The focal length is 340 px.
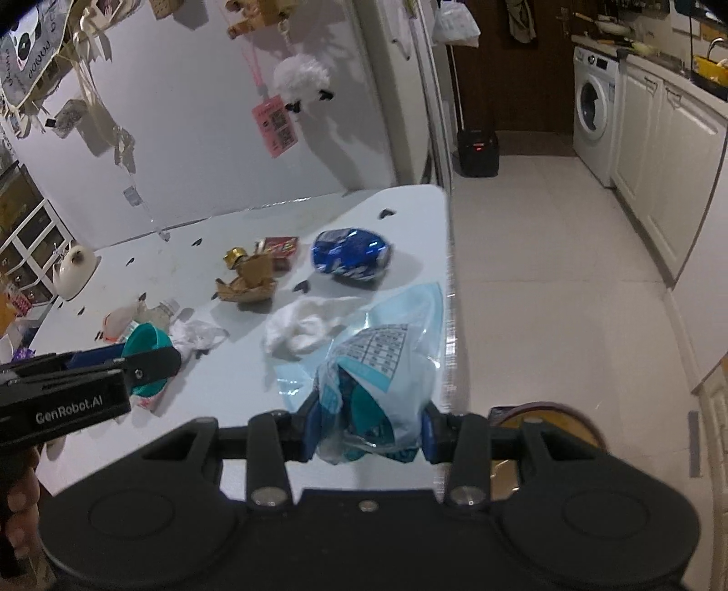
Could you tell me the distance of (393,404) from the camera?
4.55 inches

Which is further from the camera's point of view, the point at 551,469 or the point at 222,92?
the point at 222,92

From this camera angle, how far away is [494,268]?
1.424 m

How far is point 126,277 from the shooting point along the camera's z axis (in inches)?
26.43

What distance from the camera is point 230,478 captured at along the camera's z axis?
31.5 cm

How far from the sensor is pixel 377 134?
521 mm

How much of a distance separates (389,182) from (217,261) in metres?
0.358

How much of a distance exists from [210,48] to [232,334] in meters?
0.496

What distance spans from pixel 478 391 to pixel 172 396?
3.124ft

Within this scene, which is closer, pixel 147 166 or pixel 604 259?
pixel 147 166

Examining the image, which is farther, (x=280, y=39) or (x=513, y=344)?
(x=513, y=344)

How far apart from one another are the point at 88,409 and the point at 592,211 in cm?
205.4

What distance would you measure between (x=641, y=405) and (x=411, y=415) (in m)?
1.237

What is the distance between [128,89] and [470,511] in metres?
0.829

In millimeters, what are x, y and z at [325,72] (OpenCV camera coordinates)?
(-67, -354, 397)

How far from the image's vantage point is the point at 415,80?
2.154 feet

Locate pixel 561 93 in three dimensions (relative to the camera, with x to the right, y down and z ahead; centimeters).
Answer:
(144.7, -168.9, 185.3)

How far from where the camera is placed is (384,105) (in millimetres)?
498

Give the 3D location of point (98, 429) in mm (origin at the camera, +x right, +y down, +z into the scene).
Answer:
(-451, 187, 398)

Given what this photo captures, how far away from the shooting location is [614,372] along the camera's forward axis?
0.986 m

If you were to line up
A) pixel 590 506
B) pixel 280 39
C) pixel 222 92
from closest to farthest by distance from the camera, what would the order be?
pixel 590 506 → pixel 280 39 → pixel 222 92

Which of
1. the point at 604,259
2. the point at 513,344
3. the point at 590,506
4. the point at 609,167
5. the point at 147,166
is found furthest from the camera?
the point at 609,167

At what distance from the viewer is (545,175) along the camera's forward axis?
5.971 feet
